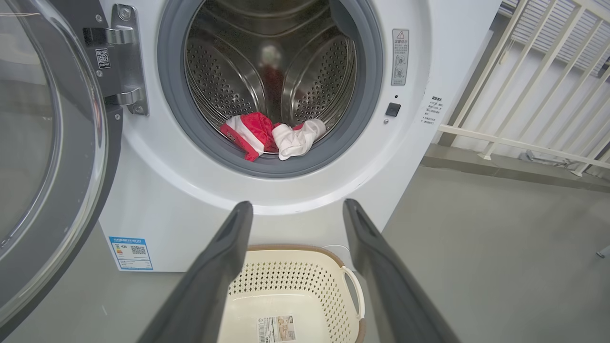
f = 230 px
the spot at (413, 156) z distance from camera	17.8 inches
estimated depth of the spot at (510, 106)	52.5 inches
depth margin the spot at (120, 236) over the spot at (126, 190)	2.4 inches
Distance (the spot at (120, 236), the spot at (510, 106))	74.9 inches
